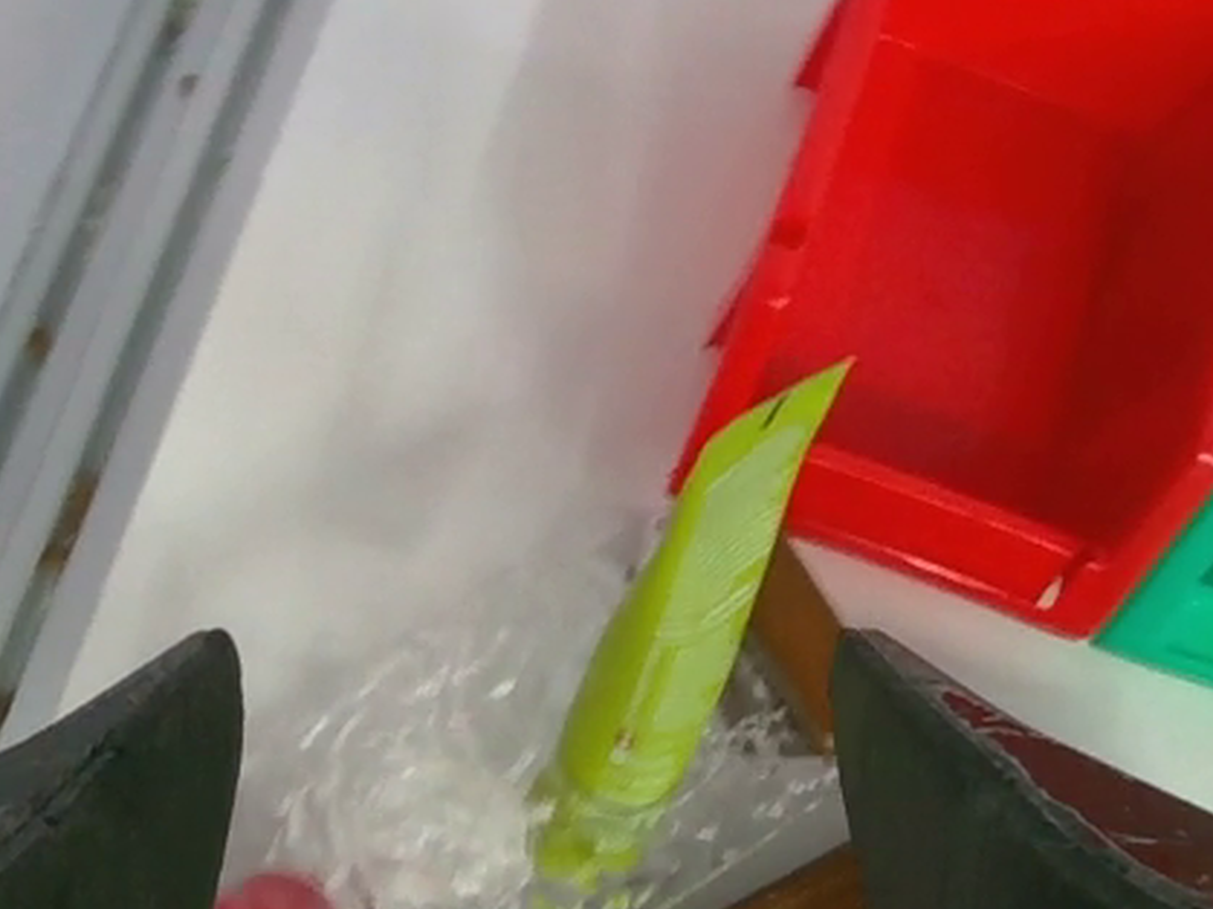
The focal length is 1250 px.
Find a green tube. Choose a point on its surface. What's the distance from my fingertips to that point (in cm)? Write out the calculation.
Where the fingertips would meet: at (537, 654), depth ≈ 14.9 cm
Green tube: at (667, 647), depth ≈ 24.1 cm
Forward = object depth - fingertip depth = 24.1 - 14.9 = 9.2 cm
Right of the fingertips ≈ 2.4 cm
Down from the fingertips ≈ 1.0 cm
Total distance = sqrt(forward^2 + right^2 + down^2) = sqrt(9.2^2 + 2.4^2 + 1.0^2) = 9.6 cm
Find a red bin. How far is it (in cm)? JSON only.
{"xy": [1026, 238], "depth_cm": 38.0}
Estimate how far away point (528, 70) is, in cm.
37.9
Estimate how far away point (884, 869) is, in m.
0.125
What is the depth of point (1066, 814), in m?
0.089
